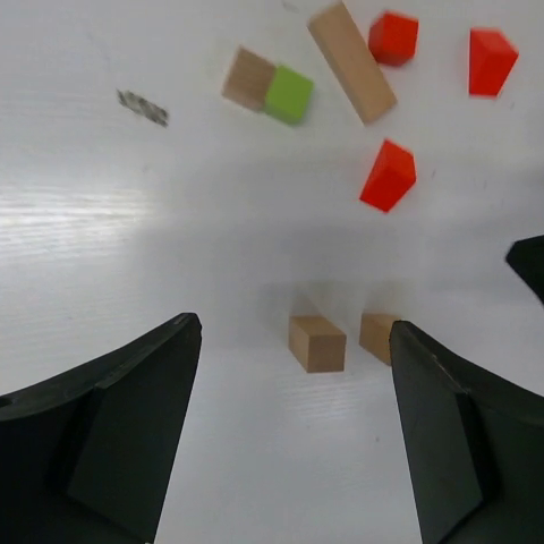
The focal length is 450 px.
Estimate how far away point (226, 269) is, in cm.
29.9
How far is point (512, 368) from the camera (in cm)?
37.9
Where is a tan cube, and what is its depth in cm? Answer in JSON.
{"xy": [316, 342], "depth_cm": 27.0}
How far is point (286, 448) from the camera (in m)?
0.33
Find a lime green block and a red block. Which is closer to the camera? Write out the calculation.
Lime green block: at (289, 93), depth ≈ 27.0 cm
Red block: at (392, 176), depth ≈ 30.0 cm
Depths: 27.0 < 30.0
Closer to the camera: lime green block
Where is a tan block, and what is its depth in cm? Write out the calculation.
Position in the image: (251, 73)
Opposite edges: (240, 103), (259, 56)
Apparent size = √((259 − 240)² + (103 − 56)²) = 51 px
Real size ≈ 3.0 cm
Depth = focal length × real size / apparent size = 450 × 3.0 / 51 = 26.5 cm
